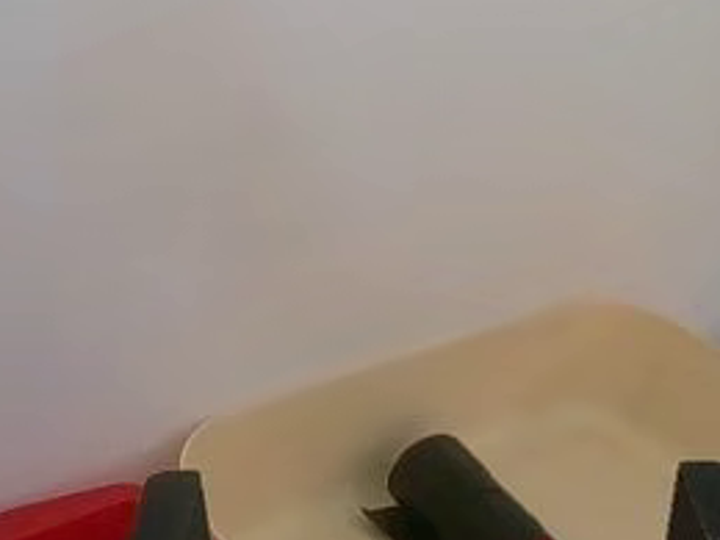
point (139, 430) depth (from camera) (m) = 0.445
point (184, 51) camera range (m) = 0.375
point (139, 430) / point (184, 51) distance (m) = 0.157
